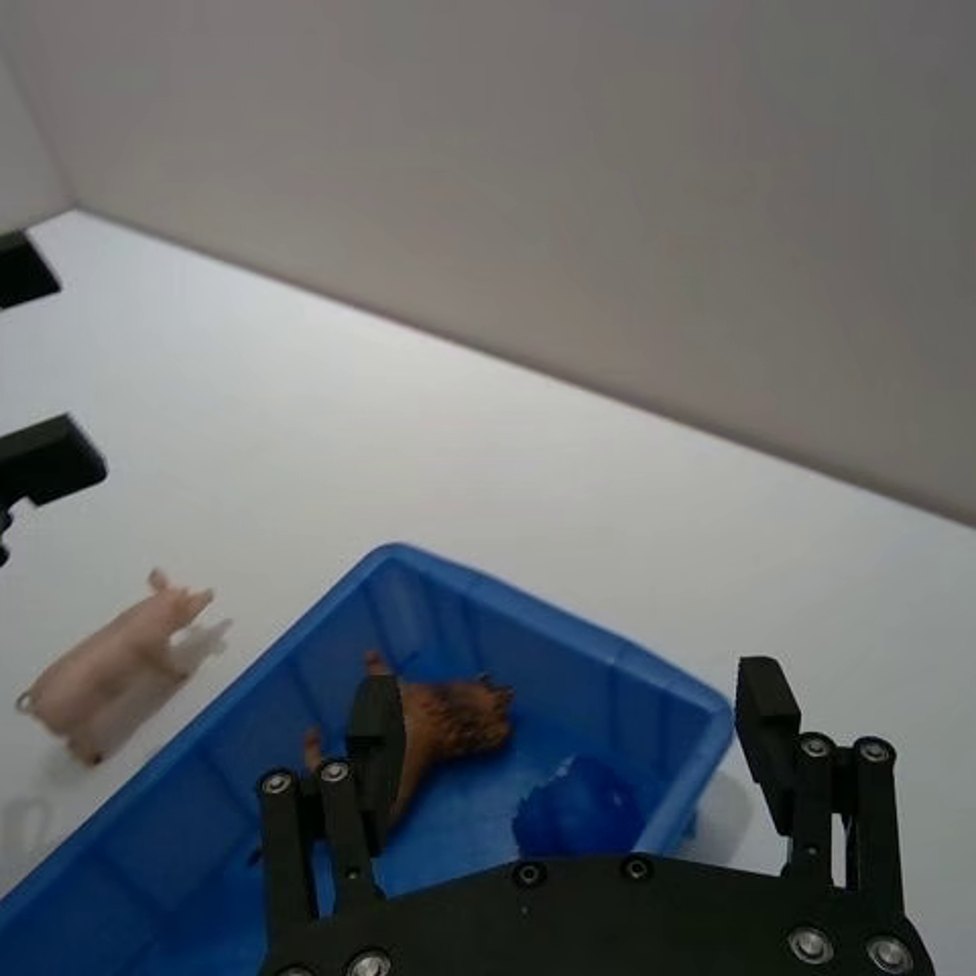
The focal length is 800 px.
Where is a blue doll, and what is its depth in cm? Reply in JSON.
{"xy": [580, 808], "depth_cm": 30.5}
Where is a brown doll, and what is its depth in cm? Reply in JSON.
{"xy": [432, 724], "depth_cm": 34.3}
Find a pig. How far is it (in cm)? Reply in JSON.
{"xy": [112, 667], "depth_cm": 36.8}
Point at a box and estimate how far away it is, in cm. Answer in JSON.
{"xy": [554, 613], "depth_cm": 33.3}
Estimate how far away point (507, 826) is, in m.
0.337
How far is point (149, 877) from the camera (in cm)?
30.0
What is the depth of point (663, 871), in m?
0.116
